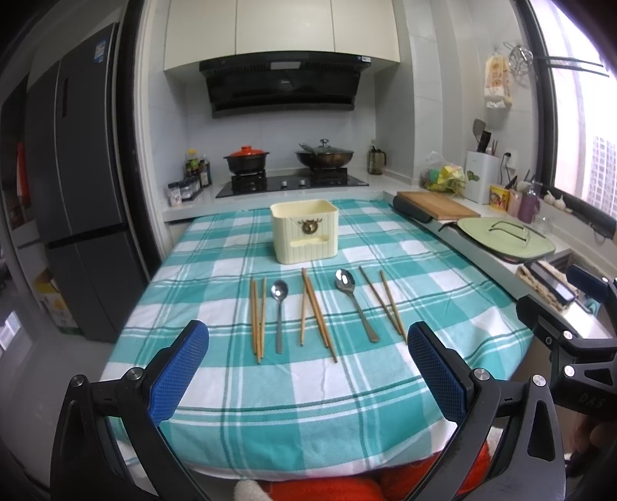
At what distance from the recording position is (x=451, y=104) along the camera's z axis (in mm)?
875

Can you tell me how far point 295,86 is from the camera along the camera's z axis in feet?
3.640

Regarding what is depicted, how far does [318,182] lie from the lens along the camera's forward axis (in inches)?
47.00

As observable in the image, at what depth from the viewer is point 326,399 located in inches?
10.65

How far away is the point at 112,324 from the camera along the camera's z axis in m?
1.068

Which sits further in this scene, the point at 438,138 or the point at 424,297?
the point at 438,138

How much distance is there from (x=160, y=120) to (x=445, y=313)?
51.64 inches

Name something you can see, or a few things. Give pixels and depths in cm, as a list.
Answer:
- checked tablecloth [444,262]: 56.5 cm
- cream utensil holder [305,231]: 56.3 cm

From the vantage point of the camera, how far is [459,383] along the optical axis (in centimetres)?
6.0

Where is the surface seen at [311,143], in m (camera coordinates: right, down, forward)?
(0.035, -0.726, 1.436)

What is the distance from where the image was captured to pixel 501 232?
1.793 feet

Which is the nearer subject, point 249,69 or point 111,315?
point 249,69

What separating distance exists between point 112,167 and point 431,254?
4.108 ft

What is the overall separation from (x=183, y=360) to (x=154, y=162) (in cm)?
107.2

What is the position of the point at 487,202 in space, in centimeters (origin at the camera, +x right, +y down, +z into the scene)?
(87.3, -25.2, 88.4)

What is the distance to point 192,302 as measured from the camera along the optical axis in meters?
0.463

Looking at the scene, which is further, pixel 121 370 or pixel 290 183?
pixel 290 183

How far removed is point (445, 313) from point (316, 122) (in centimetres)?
138.8
